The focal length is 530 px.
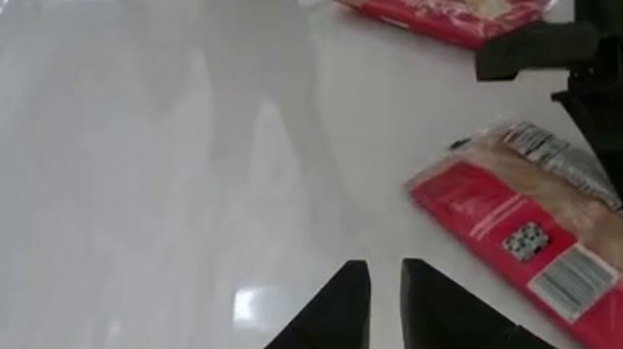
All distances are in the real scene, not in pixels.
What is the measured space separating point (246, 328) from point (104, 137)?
0.595ft

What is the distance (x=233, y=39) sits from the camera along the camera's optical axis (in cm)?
44.8

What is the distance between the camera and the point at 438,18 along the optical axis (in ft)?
1.407

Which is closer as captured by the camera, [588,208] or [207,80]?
[588,208]

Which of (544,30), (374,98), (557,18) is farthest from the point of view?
(557,18)

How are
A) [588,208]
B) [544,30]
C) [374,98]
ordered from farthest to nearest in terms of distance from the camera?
[374,98] → [588,208] → [544,30]

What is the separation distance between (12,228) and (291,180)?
164mm

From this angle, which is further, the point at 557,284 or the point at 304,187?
the point at 304,187

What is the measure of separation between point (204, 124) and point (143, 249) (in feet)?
0.357

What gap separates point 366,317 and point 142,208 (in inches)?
10.26

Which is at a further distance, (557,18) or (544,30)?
(557,18)

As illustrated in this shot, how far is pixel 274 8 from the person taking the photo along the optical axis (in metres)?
0.483

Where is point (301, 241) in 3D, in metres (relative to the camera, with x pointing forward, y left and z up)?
(0.296, 0.005, -0.038)

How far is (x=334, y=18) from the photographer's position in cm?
46.8

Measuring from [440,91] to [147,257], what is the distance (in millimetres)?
235

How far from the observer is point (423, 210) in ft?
1.010

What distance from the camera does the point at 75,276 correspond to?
0.284m

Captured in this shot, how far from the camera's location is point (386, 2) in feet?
1.489

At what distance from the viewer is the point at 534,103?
14.68 inches

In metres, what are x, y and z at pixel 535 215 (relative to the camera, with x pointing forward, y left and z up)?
(0.283, -0.123, -0.022)

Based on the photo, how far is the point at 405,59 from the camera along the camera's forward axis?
42.0cm

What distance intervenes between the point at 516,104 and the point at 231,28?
0.244 m

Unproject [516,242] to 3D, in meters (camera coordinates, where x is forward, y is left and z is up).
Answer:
(0.274, -0.109, -0.037)
